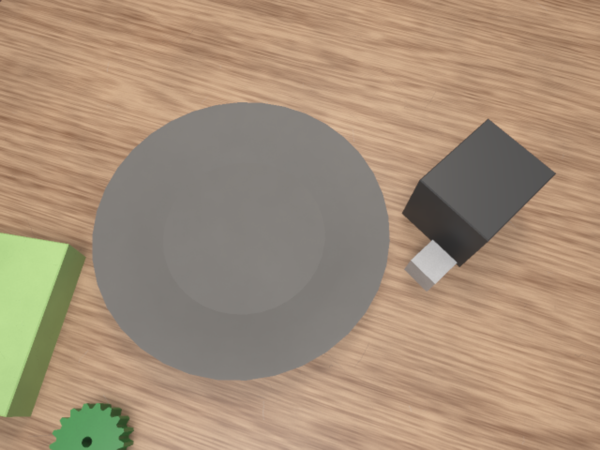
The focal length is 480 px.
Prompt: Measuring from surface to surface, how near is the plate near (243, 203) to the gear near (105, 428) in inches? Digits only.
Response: 1.5

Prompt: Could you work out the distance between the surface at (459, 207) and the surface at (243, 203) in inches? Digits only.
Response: 6.1

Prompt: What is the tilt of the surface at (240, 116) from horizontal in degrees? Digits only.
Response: 22

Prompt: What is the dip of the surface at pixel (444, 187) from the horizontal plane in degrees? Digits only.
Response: 0

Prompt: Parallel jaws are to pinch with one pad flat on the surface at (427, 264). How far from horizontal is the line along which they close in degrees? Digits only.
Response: 90

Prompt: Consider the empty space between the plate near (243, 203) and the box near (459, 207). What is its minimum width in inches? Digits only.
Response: 0.6

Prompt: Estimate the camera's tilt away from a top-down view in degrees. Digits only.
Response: 21

